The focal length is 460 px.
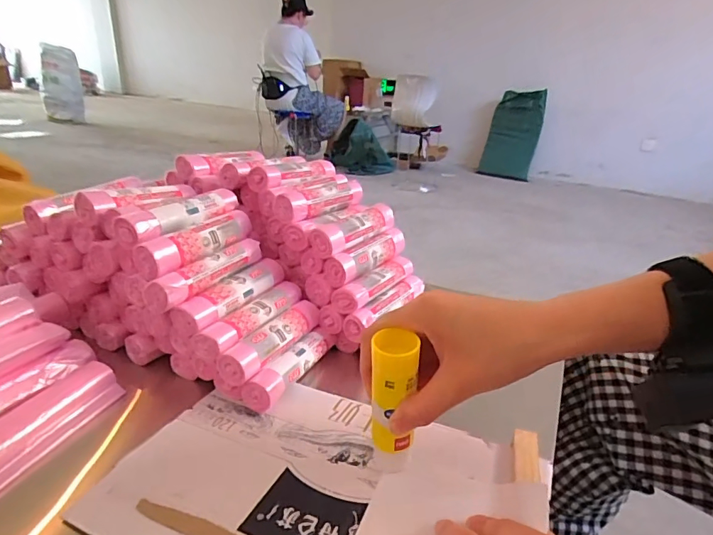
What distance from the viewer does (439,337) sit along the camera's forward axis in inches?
10.75

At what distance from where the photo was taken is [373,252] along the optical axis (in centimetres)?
47.9

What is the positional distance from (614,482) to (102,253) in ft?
1.767

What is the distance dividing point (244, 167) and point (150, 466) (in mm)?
316

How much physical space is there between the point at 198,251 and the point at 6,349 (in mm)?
160

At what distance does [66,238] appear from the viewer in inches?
17.13

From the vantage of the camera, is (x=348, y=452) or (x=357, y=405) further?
(x=357, y=405)

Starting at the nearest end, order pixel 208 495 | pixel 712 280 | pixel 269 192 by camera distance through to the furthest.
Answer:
1. pixel 712 280
2. pixel 208 495
3. pixel 269 192

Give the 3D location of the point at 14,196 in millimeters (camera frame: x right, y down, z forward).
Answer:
(-660, -134, 922)

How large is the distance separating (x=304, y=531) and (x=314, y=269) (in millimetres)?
248

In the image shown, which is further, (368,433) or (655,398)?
(368,433)

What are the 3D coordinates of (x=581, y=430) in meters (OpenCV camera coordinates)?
(0.260, 0.189, 0.508)

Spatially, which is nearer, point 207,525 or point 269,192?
point 207,525

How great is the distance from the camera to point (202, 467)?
0.308m

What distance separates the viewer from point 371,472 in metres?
0.312

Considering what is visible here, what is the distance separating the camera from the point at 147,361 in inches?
16.73

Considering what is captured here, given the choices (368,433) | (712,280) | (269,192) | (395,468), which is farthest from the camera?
(269,192)

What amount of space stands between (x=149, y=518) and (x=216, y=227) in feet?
0.804

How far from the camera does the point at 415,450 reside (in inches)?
13.06

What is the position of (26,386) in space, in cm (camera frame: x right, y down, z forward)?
(-25.6, 9.4, 35.9)

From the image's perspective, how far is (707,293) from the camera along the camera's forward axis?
249mm

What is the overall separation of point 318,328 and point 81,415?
209 mm

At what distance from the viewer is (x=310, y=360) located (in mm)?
415
